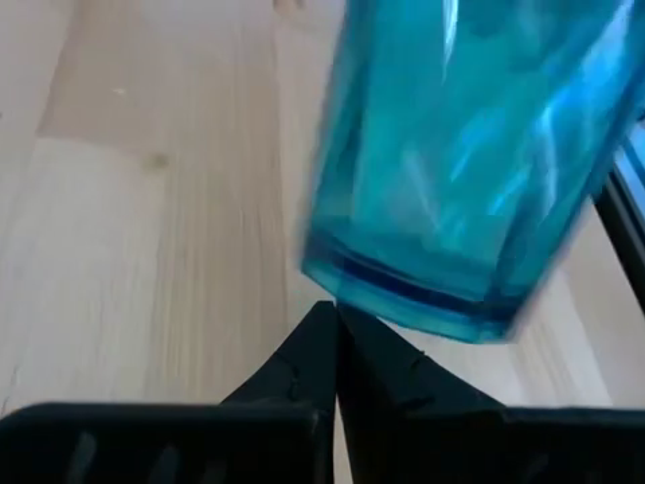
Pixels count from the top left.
1. what is distance between the surface at column 59, row 176 and the surface at column 6, row 250
(A) 12.5 cm
(B) 3.3 cm
(C) 5.2 cm
(D) 8.0 cm
(B) 3.3 cm
2. How far does the camera sit from the surface at column 262, row 211?
(A) 8.3 cm
(B) 37.1 cm
(C) 17.6 cm
(D) 4.0 cm
(C) 17.6 cm
3. Which is at less depth: the surface at column 231, row 38 or the surface at column 59, row 176?
(A) the surface at column 59, row 176
(B) the surface at column 231, row 38
(A) the surface at column 59, row 176
4. Distance, the surface at column 46, row 233 to the surface at column 231, row 38?
(A) 33.3 cm
(B) 51.7 cm
(C) 13.8 cm
(D) 21.4 cm
(C) 13.8 cm
5. Give me the range from the camera to the surface at column 6, row 250.
(A) 13.3 cm
(B) 21.6 cm
(A) 13.3 cm
6. In this picture, how far from the camera is the surface at column 243, row 269?
(A) 4.4 cm
(B) 6.7 cm
(C) 10.4 cm
(D) 16.0 cm
(D) 16.0 cm
